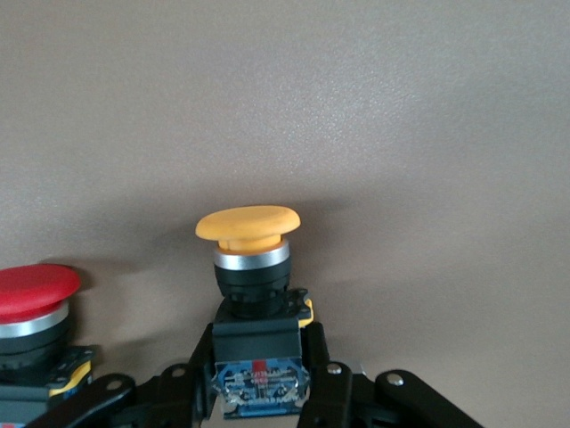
how far away is the spot at pixel (263, 349) from the camera in this shot
Answer:
133 mm
how far away is the red button at (31, 289) from the camera in this shot
Answer:
137 mm
how far away is the spot at pixel (548, 101) from the camera in this shot
Answer:
145 mm
how far away is the spot at pixel (247, 21) from the camera in this shot
Answer:
139 mm
how far away is the spot at pixel (176, 194) from the camera in this shot
Answer:
149 mm
how far away is the spot at pixel (37, 74) from the camera in this shot
Answer:
141 mm
The spot at pixel (82, 61) is how far from the camera?
Answer:
141 mm
Tell me the distance from the viewpoint to the spot at pixel (77, 269).
Answer:
154 mm
